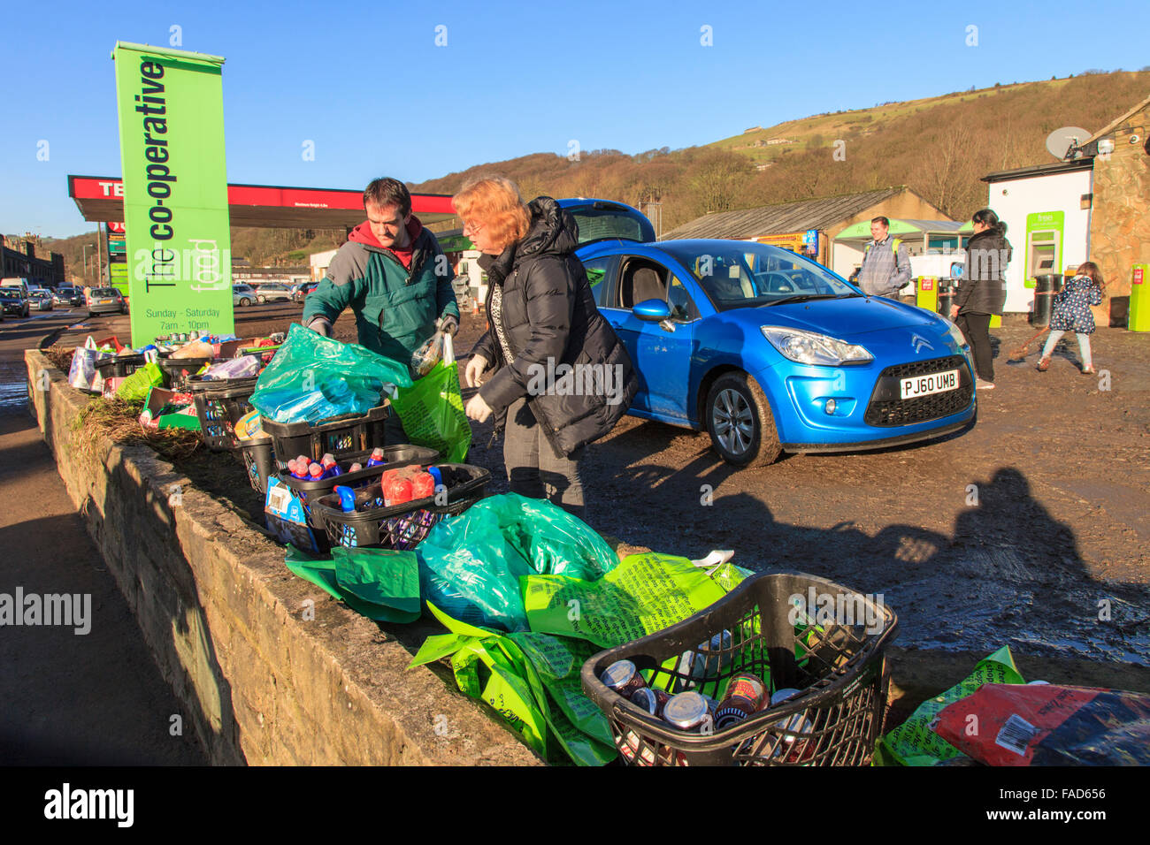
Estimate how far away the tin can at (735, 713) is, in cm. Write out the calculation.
Edges: (714, 723), (754, 707)
Actual span ~ 9.8 cm
Span in pixels = sqrt((754 - 714)**2 + (723 - 707)**2) = 43 px
Focal length ~ 750 px
Distance from the camera = focal length * actual span / span in pixels = 750 * 9.8 / 43 = 170.9 cm
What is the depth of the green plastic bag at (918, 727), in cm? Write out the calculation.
Edges: (873, 764), (1013, 659)
Actual span ~ 43.5 cm
Span in pixels = sqrt((1013 - 873)**2 + (764 - 659)**2) = 175 px
Distance from the camera = focal length * actual span / span in pixels = 750 * 43.5 / 175 = 186.4 cm
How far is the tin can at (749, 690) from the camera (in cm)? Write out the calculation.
Edges: (724, 694), (769, 694)
Actual span ~ 10.5 cm
Span in pixels = 769 - 724 = 45 px
Distance from the camera = focal length * actual span / span in pixels = 750 * 10.5 / 45 = 175.0 cm
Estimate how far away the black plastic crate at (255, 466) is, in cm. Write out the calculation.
Edges: (251, 439), (262, 495)
Actual span ~ 31.4 cm
Span in pixels = sqrt((262 - 251)**2 + (495 - 439)**2) = 57 px
Distance from the camera = focal length * actual span / span in pixels = 750 * 31.4 / 57 = 413.2 cm
